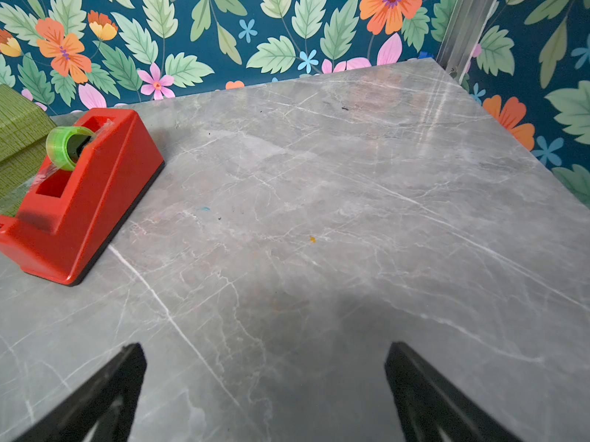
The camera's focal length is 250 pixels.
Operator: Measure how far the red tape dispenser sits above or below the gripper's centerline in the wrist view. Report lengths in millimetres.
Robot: Up 7 mm
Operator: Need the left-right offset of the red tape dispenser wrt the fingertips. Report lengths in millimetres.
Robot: Left 149 mm
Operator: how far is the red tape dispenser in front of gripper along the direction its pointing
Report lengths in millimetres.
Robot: 126 mm
